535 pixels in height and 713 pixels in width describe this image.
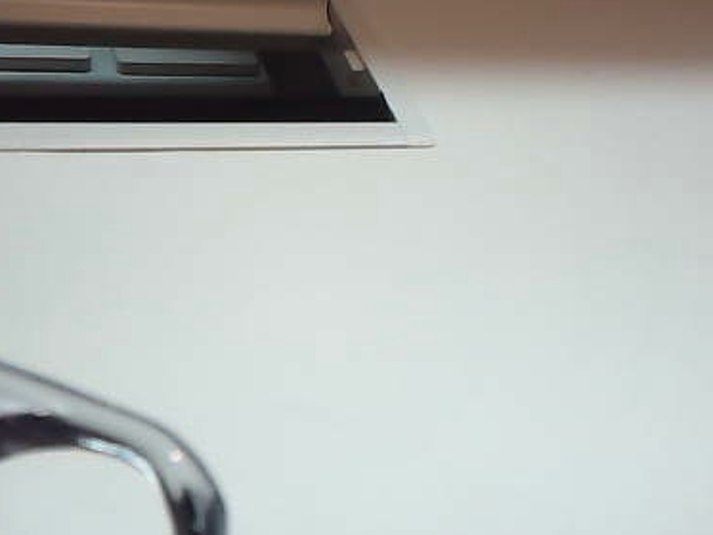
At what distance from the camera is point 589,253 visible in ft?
1.026

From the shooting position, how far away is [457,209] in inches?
12.32

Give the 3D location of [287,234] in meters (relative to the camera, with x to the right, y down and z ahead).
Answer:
(-0.022, -0.011, 0.281)

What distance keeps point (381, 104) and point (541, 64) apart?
9.6 cm

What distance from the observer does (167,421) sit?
0.220 m

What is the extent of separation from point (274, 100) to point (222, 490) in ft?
0.564

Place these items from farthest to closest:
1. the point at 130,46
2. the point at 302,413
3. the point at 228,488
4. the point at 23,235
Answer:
the point at 130,46
the point at 23,235
the point at 302,413
the point at 228,488

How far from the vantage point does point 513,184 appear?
33.2 cm

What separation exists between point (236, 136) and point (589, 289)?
0.135 m

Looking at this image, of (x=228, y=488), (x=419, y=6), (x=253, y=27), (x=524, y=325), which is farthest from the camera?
(x=419, y=6)

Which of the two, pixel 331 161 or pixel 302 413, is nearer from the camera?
pixel 302 413

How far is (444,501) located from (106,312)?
10.5 centimetres

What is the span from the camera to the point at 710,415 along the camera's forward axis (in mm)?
269

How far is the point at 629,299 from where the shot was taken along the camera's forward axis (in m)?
0.299

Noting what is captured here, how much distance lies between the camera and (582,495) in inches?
9.29

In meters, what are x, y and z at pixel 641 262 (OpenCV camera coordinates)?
(0.100, -0.002, 0.315)

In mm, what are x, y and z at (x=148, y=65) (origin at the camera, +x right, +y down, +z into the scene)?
(-81, -78, 333)

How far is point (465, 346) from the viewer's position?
0.265m

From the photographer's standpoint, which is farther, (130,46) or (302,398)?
(130,46)

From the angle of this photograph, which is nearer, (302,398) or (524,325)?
(302,398)

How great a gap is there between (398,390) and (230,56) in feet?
0.563

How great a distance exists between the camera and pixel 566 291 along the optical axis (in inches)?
11.61
